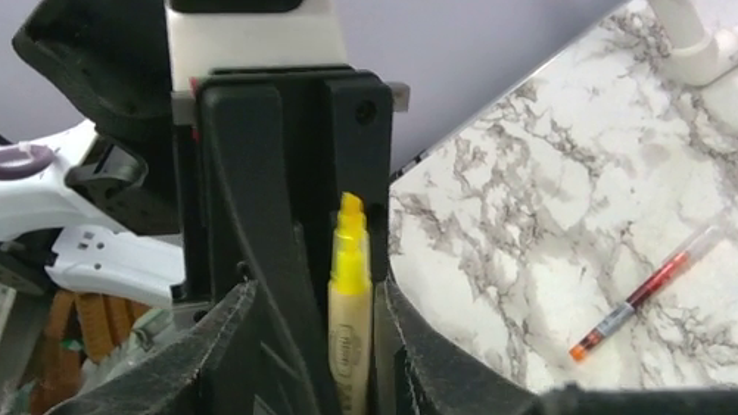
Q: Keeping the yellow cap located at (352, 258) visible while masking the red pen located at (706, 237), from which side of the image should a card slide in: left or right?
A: Right.
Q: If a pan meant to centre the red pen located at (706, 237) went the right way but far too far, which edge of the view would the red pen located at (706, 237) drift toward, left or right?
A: Left.
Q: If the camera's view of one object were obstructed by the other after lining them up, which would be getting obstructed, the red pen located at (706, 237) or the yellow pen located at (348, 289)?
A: The red pen.
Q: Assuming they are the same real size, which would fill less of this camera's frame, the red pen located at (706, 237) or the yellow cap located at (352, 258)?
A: The red pen.
